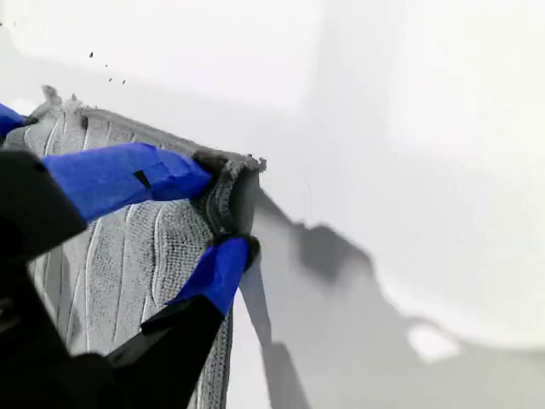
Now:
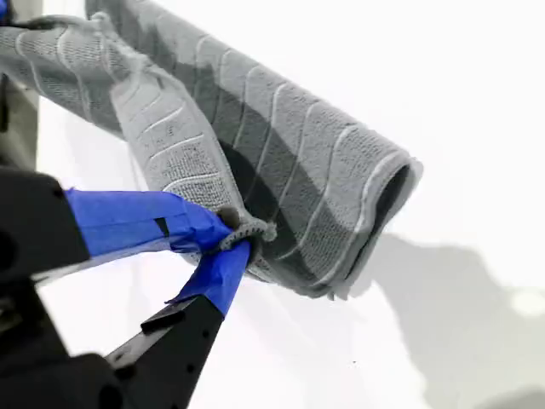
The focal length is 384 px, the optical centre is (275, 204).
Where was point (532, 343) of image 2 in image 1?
out of view
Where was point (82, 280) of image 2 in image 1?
out of view
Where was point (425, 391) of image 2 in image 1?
out of view
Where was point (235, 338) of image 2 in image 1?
out of view
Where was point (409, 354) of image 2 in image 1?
out of view
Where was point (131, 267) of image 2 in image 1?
out of view
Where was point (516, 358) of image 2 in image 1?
out of view
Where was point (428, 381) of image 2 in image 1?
out of view
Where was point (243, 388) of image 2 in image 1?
out of view
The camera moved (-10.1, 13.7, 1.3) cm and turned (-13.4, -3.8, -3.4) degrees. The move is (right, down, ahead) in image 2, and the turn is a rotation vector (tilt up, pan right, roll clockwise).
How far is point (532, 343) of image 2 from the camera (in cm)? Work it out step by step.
Same point in image 1: out of view, so can't triangulate
Depth by eye: about 15.8 cm
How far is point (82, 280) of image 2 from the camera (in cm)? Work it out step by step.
Same point in image 1: out of view, so can't triangulate
Depth by eye: about 56.8 cm
